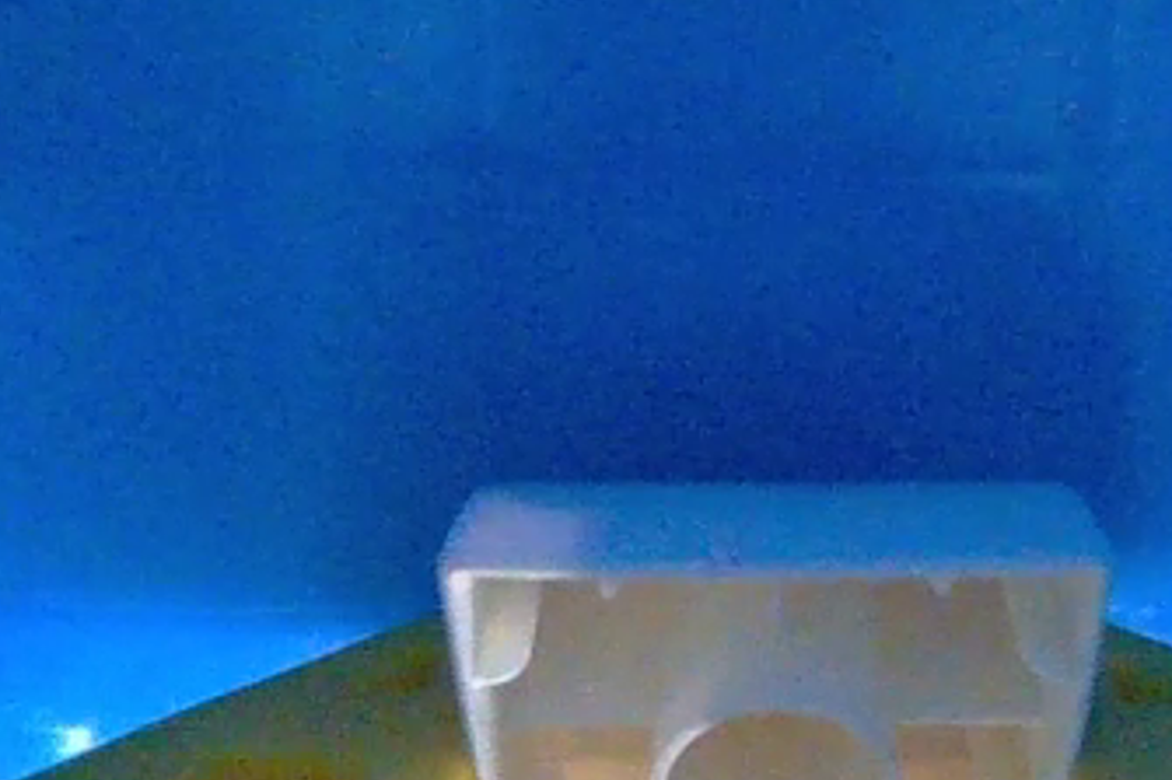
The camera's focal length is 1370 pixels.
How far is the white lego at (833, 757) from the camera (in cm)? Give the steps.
Physical size ≈ 3.1 cm
Opposite edges: (474, 757), (1072, 757)
Size in pixels = 1072 - 474 = 598 px
Distance = focal length * physical size / size in pixels = 1370 * 3.1 / 598 = 7.1 cm
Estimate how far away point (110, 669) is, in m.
0.10
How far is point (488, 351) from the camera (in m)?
0.09
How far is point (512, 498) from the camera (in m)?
0.07
